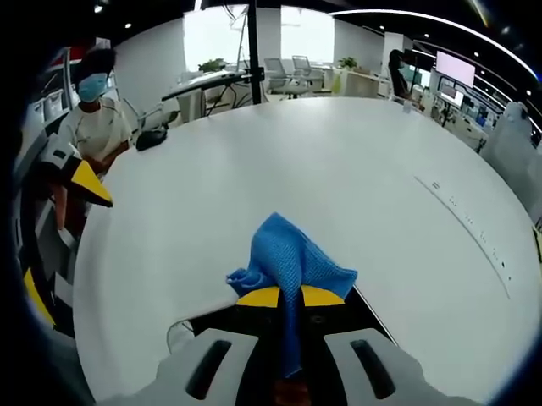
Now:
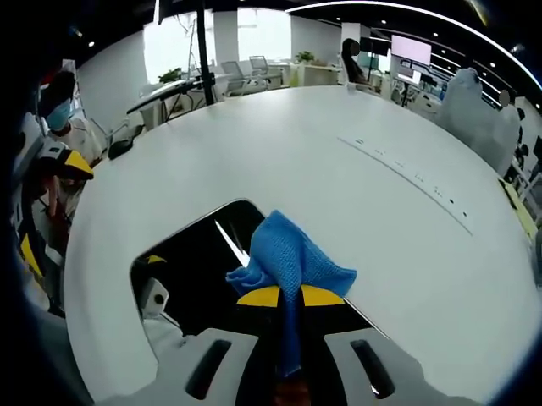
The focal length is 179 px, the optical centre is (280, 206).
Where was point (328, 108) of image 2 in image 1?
[393, 131]
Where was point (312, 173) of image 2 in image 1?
[398, 229]
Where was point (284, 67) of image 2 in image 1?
[326, 70]
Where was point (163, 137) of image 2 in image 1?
[198, 134]
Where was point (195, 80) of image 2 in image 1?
[243, 73]
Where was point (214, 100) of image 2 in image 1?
[261, 98]
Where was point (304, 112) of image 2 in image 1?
[371, 132]
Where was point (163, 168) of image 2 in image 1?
[202, 182]
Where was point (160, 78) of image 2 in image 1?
[200, 66]
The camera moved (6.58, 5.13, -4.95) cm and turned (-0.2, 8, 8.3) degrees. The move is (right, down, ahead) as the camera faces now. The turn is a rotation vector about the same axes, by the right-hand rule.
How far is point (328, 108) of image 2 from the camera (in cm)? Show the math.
In image 1: (393, 131)
Lens distortion: too large to triangulate
Estimated depth ≈ 43.9 cm
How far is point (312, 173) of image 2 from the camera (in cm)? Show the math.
In image 1: (398, 229)
Lens distortion: too large to triangulate
Estimated depth ≈ 23.2 cm
